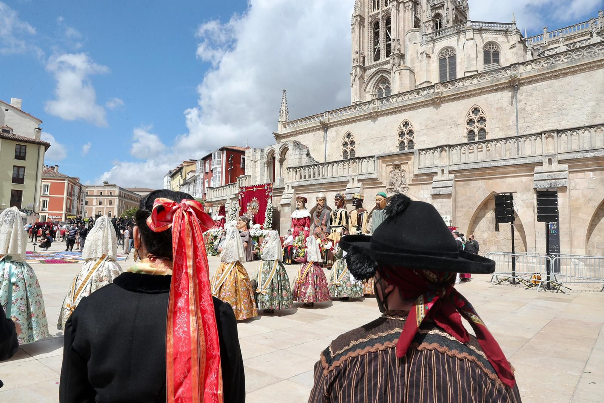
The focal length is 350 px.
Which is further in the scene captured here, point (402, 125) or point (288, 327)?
point (402, 125)

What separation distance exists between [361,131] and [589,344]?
19.9 m

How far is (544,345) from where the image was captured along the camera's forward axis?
4879 millimetres

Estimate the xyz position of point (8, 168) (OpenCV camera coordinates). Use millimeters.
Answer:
(-30124, -3347, 35594)

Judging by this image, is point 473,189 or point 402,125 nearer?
point 473,189

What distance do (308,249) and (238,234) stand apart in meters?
1.72

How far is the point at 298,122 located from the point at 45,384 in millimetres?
25394

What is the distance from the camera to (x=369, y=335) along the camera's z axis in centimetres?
132

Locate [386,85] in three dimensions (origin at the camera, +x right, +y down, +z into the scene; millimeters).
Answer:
(9976, -13664, 40875)

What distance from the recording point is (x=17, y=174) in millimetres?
36281

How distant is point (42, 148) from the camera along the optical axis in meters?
37.9

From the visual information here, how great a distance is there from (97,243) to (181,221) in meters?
4.02

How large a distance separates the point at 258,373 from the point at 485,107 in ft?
64.9

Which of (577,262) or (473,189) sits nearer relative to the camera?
(577,262)

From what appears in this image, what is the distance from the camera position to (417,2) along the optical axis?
139ft

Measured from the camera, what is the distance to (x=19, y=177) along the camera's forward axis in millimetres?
36438

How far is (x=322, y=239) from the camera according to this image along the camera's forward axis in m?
12.2

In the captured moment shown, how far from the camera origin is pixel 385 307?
142 centimetres

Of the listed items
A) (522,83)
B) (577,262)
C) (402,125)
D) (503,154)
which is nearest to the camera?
(577,262)

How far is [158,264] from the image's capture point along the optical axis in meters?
1.68

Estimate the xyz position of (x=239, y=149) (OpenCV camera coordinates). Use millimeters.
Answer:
(-7164, -5988, 40062)

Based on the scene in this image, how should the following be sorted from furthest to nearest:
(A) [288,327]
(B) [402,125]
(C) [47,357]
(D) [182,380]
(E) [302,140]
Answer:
(E) [302,140]
(B) [402,125]
(A) [288,327]
(C) [47,357]
(D) [182,380]

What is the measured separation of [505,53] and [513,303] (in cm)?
3018
